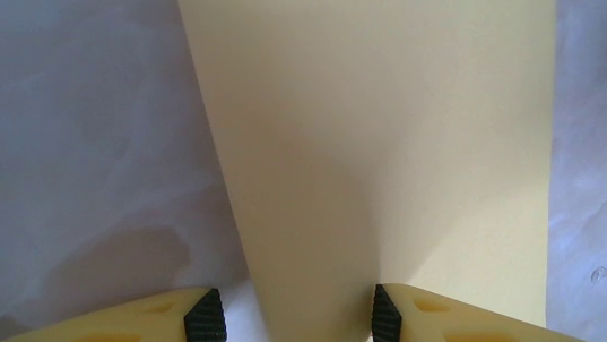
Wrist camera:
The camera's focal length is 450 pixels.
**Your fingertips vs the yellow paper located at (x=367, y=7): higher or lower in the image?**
lower

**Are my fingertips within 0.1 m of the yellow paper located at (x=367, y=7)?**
yes

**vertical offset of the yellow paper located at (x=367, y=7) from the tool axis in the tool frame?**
up: 0.057 m

